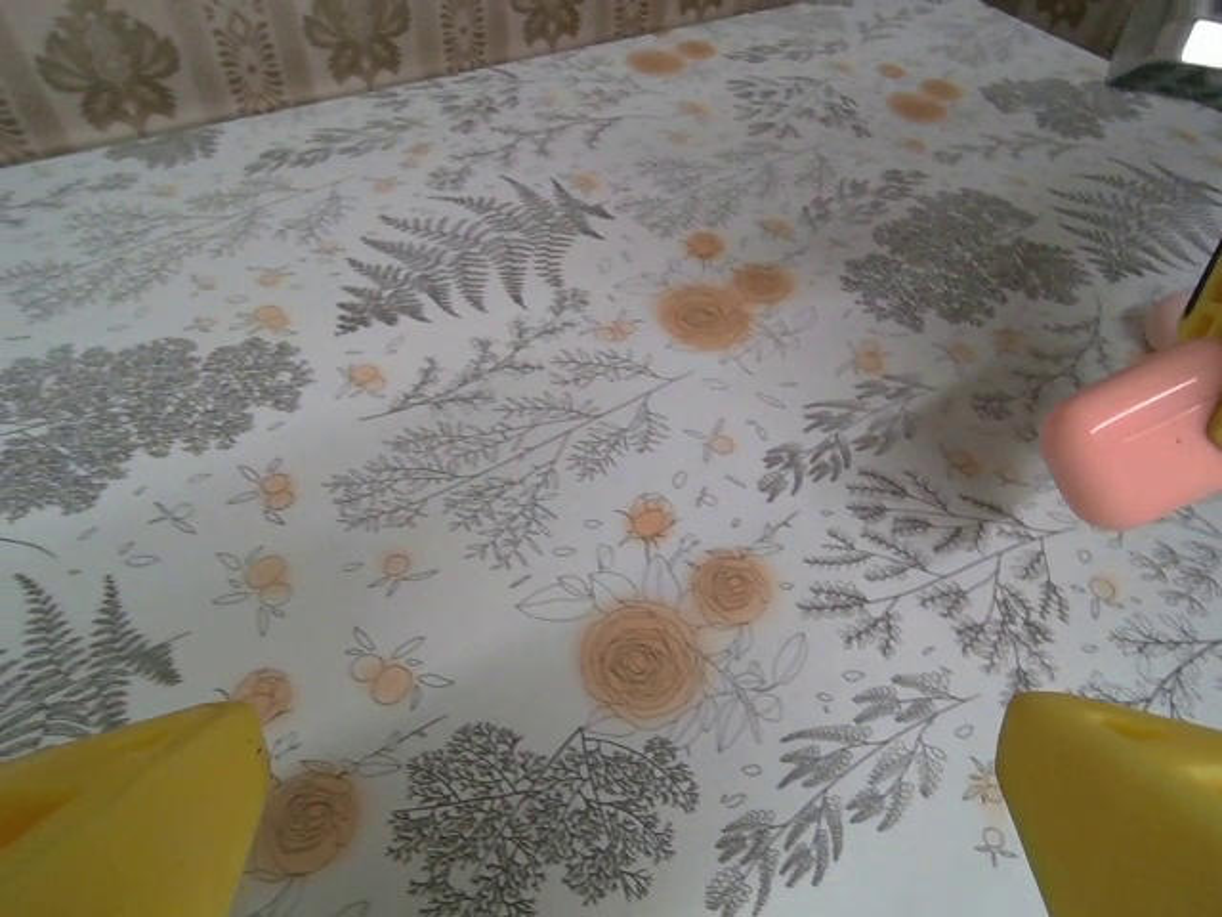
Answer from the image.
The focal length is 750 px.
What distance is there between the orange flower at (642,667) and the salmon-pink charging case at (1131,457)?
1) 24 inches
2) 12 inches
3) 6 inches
3) 6 inches
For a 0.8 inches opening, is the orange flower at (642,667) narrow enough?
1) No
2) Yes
1) No
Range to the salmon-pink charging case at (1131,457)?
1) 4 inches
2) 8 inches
2) 8 inches
